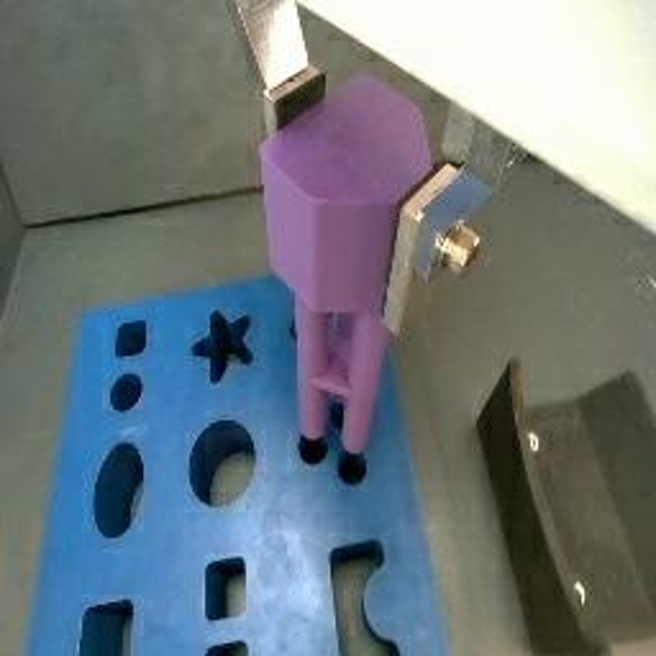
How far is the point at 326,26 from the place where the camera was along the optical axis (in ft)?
1.250

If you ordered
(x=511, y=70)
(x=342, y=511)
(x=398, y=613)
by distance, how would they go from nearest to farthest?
(x=511, y=70) → (x=398, y=613) → (x=342, y=511)

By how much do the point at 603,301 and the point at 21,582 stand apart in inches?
19.20

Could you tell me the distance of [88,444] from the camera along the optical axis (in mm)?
267

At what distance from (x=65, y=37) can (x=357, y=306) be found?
399 mm

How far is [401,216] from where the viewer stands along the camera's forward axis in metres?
0.116

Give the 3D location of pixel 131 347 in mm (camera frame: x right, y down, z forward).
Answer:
(-150, 10, 317)

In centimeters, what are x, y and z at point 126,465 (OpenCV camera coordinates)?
(-13.7, 7.2, 28.3)

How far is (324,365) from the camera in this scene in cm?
20.5

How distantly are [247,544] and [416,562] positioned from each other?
0.099 metres

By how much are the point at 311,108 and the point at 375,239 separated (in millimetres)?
46

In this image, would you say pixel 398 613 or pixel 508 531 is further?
pixel 508 531

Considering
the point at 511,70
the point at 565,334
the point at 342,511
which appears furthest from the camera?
the point at 565,334

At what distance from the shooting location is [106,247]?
1.315ft

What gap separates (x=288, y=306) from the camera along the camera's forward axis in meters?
0.302

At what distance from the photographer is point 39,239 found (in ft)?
1.343

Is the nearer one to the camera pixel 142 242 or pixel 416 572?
pixel 416 572

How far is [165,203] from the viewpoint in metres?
0.415

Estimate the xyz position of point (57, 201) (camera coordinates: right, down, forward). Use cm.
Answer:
(-27.0, -10.0, 40.8)

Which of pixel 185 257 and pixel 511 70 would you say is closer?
pixel 511 70

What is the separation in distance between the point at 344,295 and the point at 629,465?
0.255 m

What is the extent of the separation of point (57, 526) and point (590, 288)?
43.3cm

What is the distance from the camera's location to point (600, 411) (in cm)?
29.0
